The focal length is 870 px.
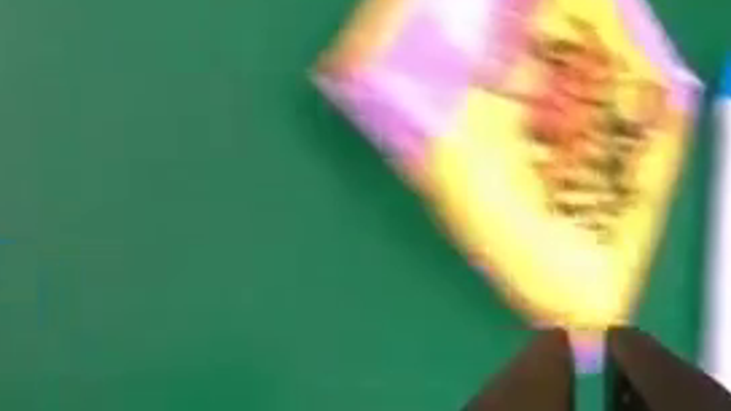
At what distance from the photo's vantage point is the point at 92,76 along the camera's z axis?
0.399 feet

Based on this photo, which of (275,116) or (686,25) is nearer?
(275,116)

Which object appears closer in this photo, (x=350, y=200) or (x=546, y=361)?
(x=546, y=361)

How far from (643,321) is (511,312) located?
3.7 cm

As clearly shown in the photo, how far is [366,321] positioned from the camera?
0.139 meters

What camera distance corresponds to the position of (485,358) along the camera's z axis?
15.1 centimetres

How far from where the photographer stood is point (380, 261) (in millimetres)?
142

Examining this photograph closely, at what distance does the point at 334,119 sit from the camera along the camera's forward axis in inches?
5.55

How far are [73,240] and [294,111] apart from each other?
0.038m

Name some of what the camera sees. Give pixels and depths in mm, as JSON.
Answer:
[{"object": "yellow-and-pink packet", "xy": [525, 108], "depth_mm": 150}]

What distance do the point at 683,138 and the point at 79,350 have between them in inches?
5.35

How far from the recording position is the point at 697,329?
18.4 cm

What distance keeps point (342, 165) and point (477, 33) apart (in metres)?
0.032

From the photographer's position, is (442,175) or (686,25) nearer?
(442,175)

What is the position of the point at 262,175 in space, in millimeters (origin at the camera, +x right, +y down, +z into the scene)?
(-15, -4, 133)

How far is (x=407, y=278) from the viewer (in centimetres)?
14.4

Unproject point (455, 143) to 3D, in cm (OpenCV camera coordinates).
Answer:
(1.5, -1.0, 14.0)

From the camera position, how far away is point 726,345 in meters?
0.178
